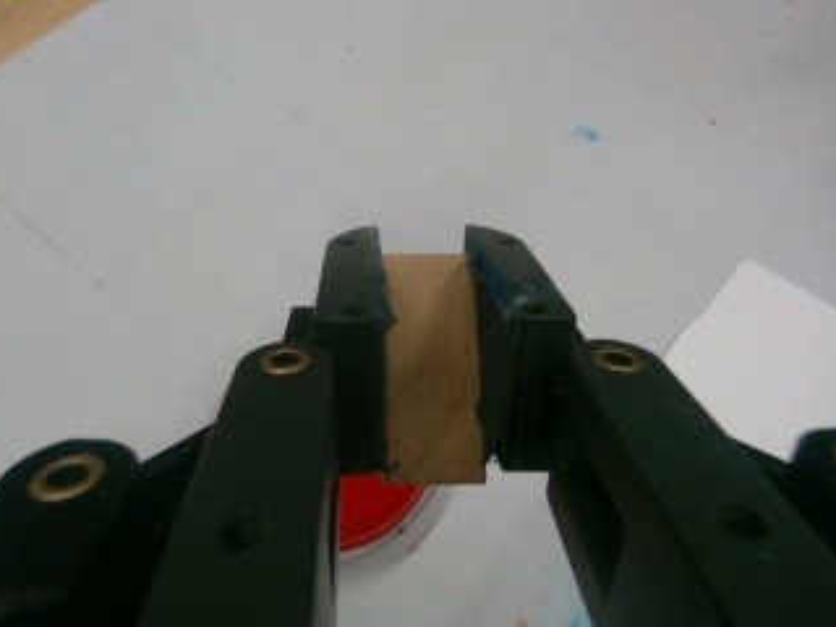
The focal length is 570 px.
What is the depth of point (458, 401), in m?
0.093
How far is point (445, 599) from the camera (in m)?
0.180
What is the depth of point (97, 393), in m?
0.215
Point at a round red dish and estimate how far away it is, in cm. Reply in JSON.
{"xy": [377, 505], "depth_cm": 18.1}
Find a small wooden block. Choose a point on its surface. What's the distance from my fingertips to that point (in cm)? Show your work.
Where the fingertips would meet: pixel (417, 289), depth ≈ 10.8 cm
Small wooden block: pixel (432, 359), depth ≈ 9.5 cm
Forward = object depth - fingertip depth = 9.5 - 10.8 = -1.3 cm
Right of the fingertips ≈ 0.2 cm
Down from the fingertips ≈ 1.2 cm
Distance = √(forward² + right² + down²) = √((-1.3)² + 0.2² + 1.2²) = 1.8 cm
